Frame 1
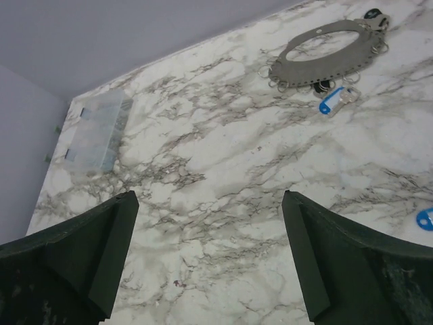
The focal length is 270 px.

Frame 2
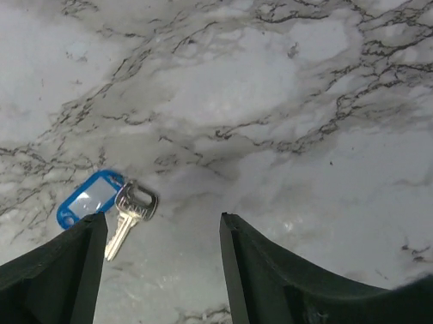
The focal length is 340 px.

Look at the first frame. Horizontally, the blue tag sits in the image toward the right.
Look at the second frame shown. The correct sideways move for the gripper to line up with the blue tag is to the left.
